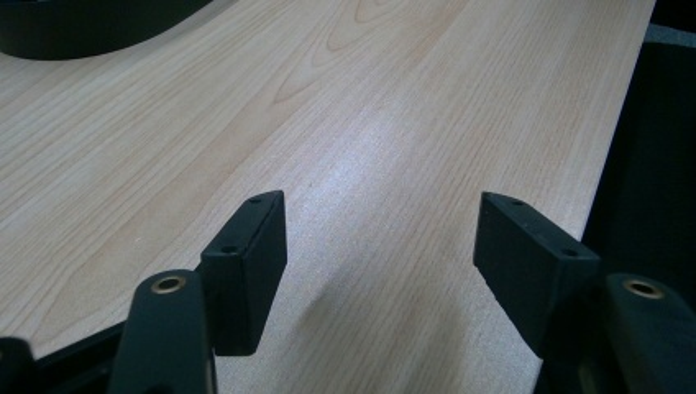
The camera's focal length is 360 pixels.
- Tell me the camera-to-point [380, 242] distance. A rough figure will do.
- The camera is 0.13 m from point [380, 242].
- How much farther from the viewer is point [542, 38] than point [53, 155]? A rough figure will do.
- It's 0.03 m farther away.
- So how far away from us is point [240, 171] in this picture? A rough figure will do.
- 0.15 m from the camera.
